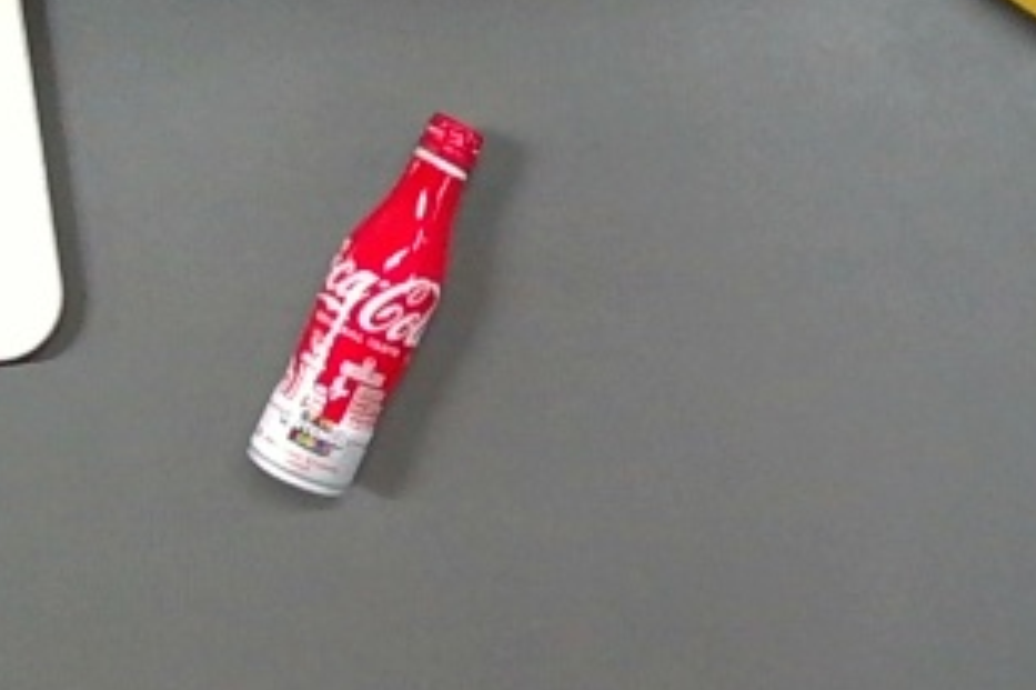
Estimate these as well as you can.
I'm curious how wide the bottle is. Answer: About 4.9 centimeters, judging by the image.
Looking at this photo, what's the depth of the bottle? Answer: Roughly 59.2 centimeters from the viewpoint.
Length of the bottle (longest side)? Answer: Approximately 18.6 centimeters.
